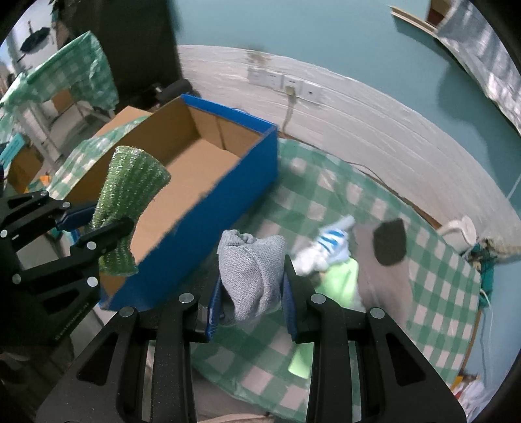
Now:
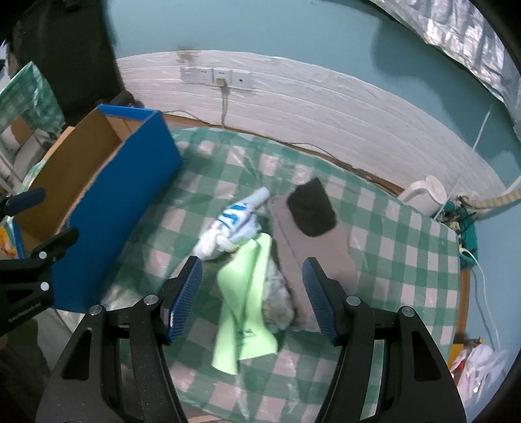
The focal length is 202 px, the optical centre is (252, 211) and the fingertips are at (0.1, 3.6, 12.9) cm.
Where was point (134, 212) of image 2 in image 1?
[228, 220]
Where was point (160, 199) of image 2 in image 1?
[255, 210]
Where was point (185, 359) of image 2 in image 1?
[263, 365]
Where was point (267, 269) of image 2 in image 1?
[353, 291]
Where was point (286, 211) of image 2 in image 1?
[369, 241]
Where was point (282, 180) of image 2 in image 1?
[363, 210]
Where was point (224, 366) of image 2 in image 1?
[300, 371]
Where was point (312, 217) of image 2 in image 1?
[388, 249]
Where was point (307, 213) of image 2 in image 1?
[385, 245]
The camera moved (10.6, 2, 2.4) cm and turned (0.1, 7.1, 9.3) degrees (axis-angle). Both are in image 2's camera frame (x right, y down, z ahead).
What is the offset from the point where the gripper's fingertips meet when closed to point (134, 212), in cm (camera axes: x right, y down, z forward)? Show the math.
Same point in image 1: (228, 220)
Lens distortion: too large to triangulate
Depth by eye ≈ 25.7 cm
Right of the camera ≈ -17.1 cm
Down from the camera ≈ 0.3 cm
From the fingertips = (right, down, depth) - fingertips = (-17.1, 0.3, 25.7) - (0.1, 3.6, 12.9) = (-17.2, -3.3, 12.8) cm
Between the fingers? no
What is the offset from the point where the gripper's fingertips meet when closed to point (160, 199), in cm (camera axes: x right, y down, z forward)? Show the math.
Same point in image 1: (255, 210)
Lens distortion: too large to triangulate
Depth by eye ≈ 28.6 cm
Right of the camera ≈ -14.1 cm
Down from the camera ≈ -1.7 cm
From the fingertips = (right, down, depth) - fingertips = (-14.1, -1.7, 28.6) - (0.1, 3.6, 12.9) = (-14.2, -5.3, 15.7) cm
Between the fingers? no
